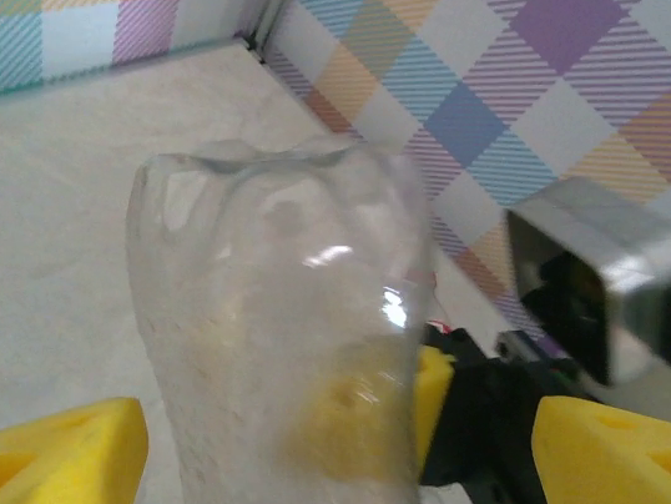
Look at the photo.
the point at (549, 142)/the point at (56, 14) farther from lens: The point at (549, 142).
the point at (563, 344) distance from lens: 5.4 inches.
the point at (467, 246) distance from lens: 29.3 inches.
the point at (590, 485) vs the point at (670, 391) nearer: The point at (590, 485).
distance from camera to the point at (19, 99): 20.0 inches.
